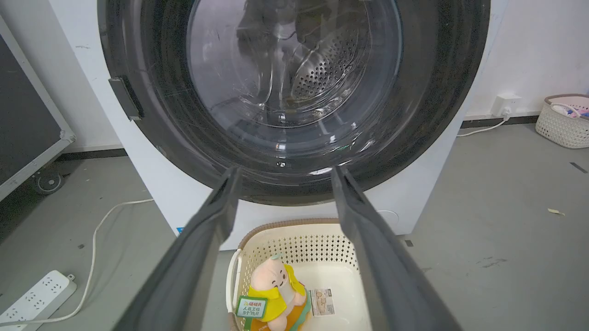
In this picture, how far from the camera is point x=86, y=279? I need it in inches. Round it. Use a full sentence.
From the lens, point x=86, y=279 is about 23in away.

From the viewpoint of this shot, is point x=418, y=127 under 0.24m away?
Nope

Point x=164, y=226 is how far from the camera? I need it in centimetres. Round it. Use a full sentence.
The distance between the lens and point x=164, y=226 is 71cm.

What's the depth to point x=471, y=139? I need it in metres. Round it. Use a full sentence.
The camera sees point x=471, y=139 at a depth of 0.95m.

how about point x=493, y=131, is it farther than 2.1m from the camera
Nope

